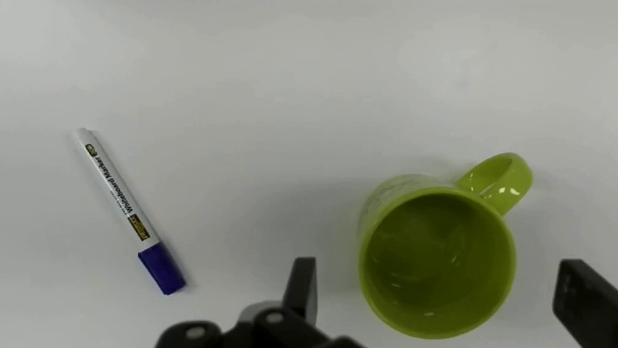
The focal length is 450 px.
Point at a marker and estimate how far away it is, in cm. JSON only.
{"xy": [127, 208], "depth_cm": 33.0}
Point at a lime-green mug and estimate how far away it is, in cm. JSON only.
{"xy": [435, 262], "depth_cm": 33.5}
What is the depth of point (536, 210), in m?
0.336
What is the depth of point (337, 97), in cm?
31.7
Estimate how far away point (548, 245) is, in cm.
34.1
